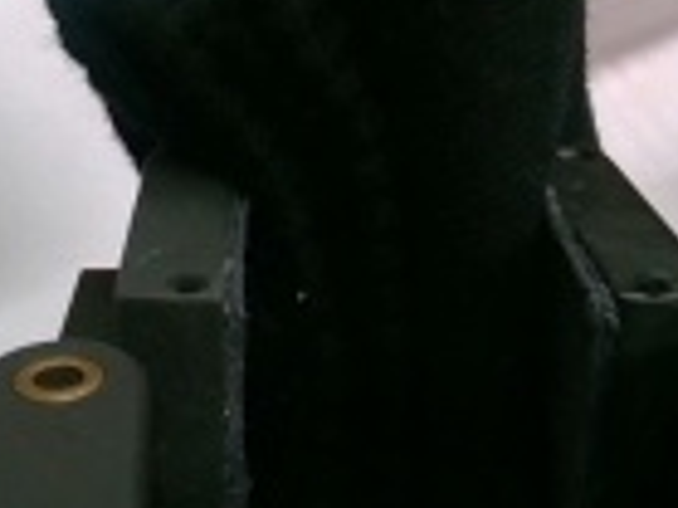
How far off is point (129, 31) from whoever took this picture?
~8.7 cm.
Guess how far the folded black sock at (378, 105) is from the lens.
~8.6 cm.
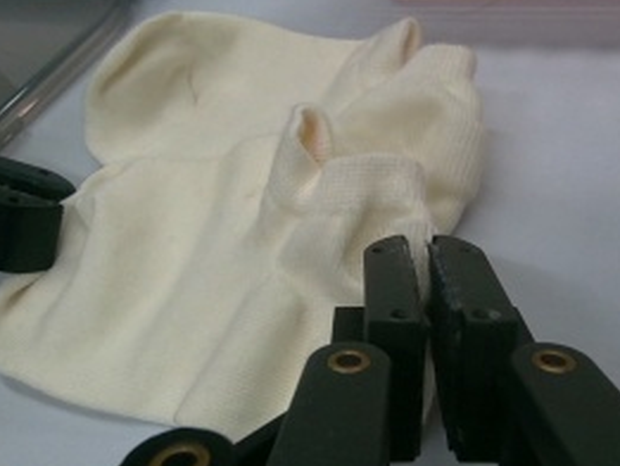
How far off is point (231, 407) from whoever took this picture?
~9.7 cm.
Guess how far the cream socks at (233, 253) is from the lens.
~12.8 cm.
